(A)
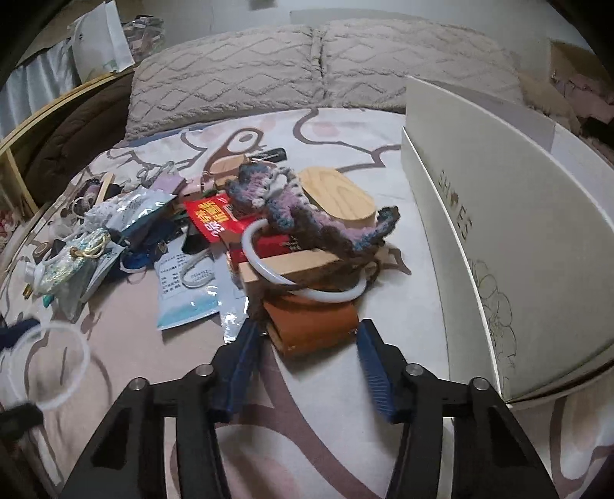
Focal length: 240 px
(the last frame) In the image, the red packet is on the left.
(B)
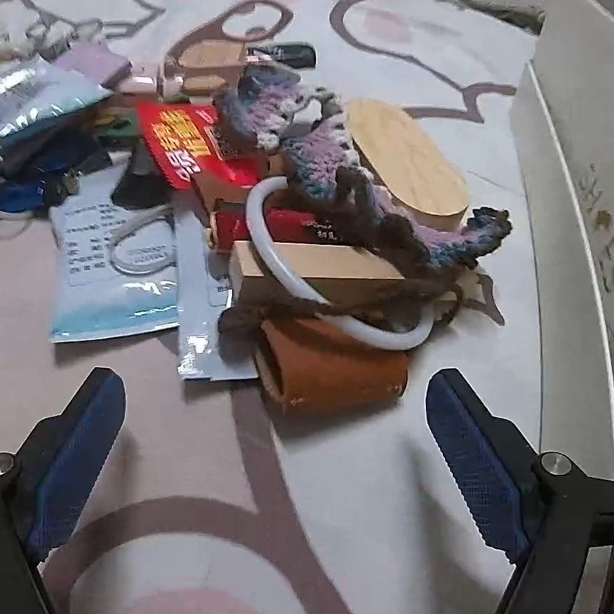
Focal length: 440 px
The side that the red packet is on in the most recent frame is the left.
